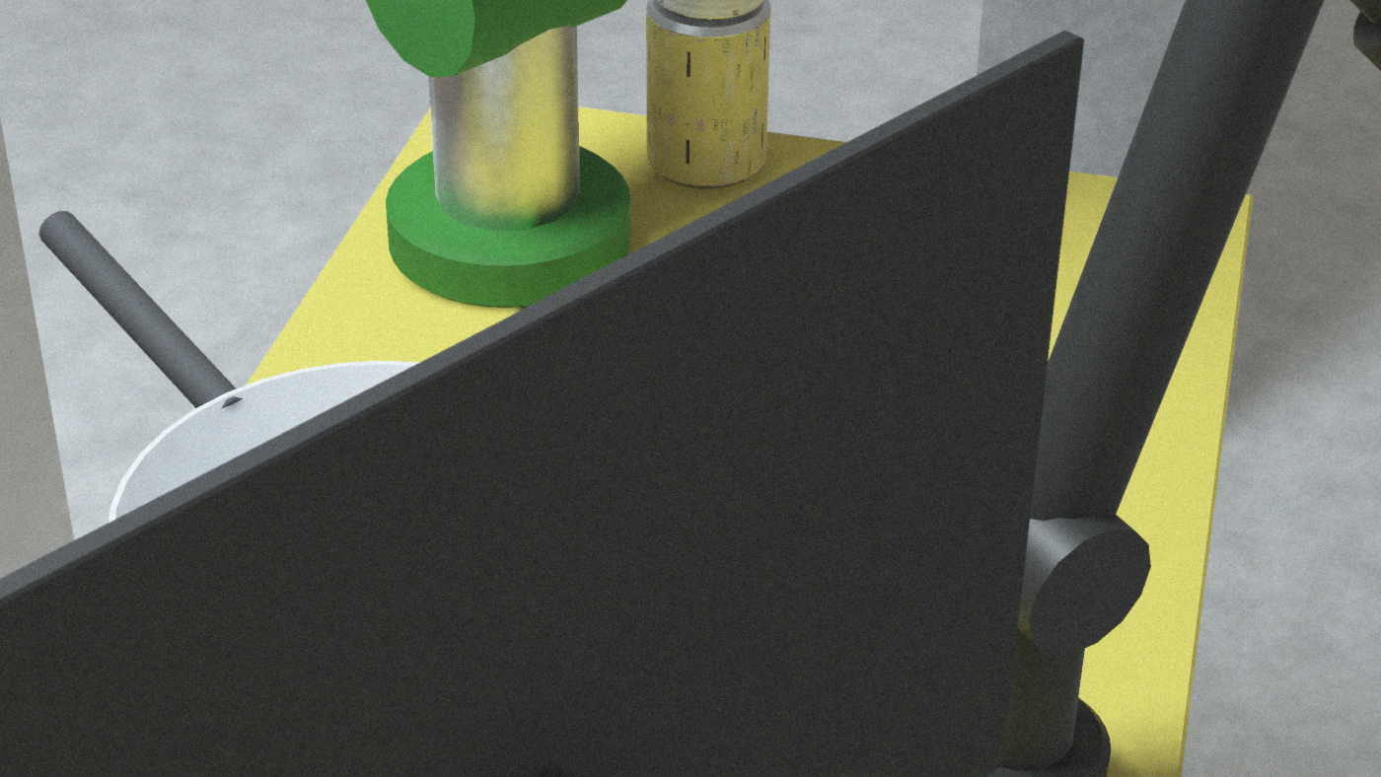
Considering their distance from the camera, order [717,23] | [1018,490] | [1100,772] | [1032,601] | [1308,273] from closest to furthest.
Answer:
[1018,490], [1032,601], [1100,772], [717,23], [1308,273]

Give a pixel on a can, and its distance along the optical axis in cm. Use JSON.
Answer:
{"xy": [706, 97], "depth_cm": 148.8}

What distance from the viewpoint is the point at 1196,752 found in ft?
7.333

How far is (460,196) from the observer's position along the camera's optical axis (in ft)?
4.660

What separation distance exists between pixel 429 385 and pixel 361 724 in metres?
0.100

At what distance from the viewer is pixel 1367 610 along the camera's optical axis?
2.392 m

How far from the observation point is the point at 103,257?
4.396ft

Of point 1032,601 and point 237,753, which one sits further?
point 1032,601

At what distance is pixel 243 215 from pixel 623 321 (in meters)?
2.339

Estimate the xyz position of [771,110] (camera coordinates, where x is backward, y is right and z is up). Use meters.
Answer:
(-3.153, 0.102, 0.348)

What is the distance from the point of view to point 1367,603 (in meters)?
2.400

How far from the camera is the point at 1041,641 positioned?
101.3cm

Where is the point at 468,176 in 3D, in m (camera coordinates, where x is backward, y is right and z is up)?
(-1.409, -0.125, 0.119)

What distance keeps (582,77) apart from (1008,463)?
2.416 meters

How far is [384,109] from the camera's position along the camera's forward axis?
123.89 inches

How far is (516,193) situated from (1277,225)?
1.727m

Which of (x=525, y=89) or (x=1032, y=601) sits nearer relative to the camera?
(x=1032, y=601)

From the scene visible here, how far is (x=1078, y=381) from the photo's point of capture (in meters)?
0.983
